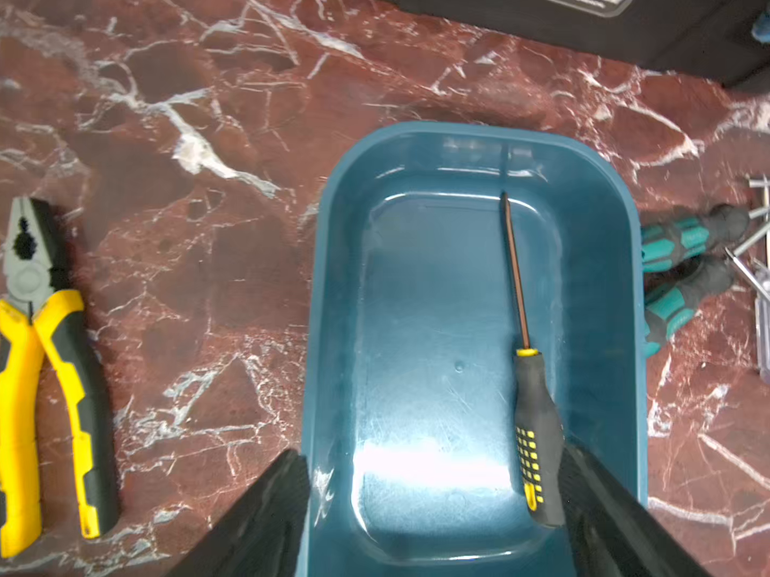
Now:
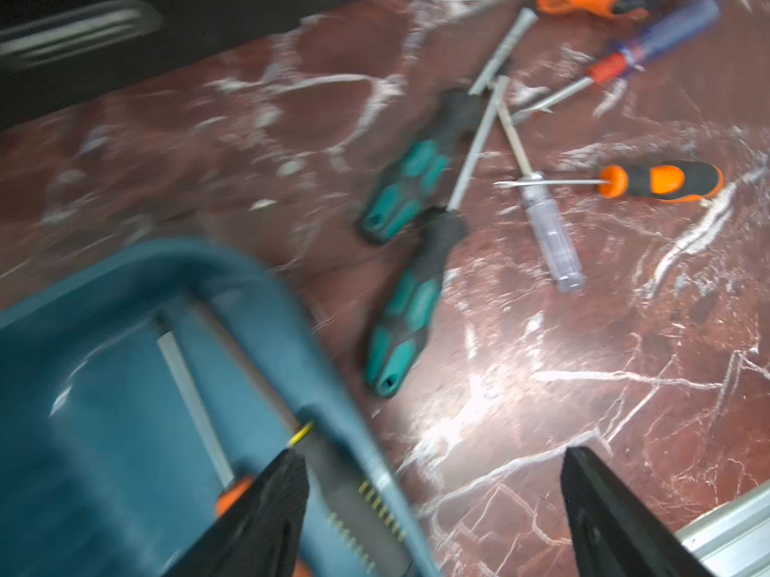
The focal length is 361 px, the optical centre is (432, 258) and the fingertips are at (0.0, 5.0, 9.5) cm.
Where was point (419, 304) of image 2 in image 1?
[676, 322]
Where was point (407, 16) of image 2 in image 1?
[728, 110]
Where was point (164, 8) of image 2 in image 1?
[629, 8]
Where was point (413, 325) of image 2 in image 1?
[667, 334]
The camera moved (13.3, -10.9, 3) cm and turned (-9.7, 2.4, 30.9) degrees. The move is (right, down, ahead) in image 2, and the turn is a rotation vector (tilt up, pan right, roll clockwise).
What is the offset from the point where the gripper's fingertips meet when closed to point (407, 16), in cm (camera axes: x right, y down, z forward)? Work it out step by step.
Match in image 1: (728, 110)
Lens distortion: small
Corrected for the turn = (728, 110) rotated by (9.7, -2.4, -30.9) degrees = (595, -105)
Disparity in x = 595 − 407 = 188 px
Pixels from centre = 595 − 432 = 163 px
Depth = (focal length × move right − pixels from centre × move ahead) / disparity = (361 × 13.3 − 163 × 3) / 188 = (4801.3 − 489) / 188 = 4312.3 / 188 = 22.9 cm
Right of the camera ≈ -1.6 cm
Down from the camera ≈ -14.4 cm
Offset = (right, down, depth) − fingertips = (-1.6, -14.4, 22.9) − (0.0, 5.0, 9.5) = (-1.6, -19.4, 13.4) cm
Is that point where the fingertips would close? no
